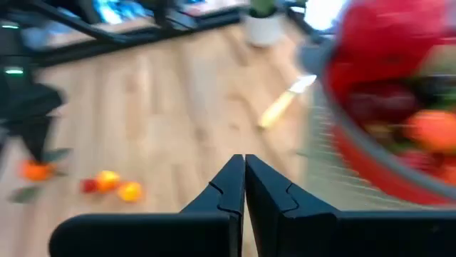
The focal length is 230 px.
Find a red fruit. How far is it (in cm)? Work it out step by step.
Location: (417, 159)
Opposite edges: (399, 153), (435, 165)
Size in pixels = √((435 - 399)² + (165 - 153)²) = 38 px
Physical size ≈ 2.7 cm
Depth = focal length × physical size / size in pixels = 230 × 2.7 / 38 = 16.3 cm
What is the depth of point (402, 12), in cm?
15.9
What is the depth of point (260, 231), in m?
0.080
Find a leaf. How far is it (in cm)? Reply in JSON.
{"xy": [24, 195], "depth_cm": 39.1}
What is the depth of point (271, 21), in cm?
53.4
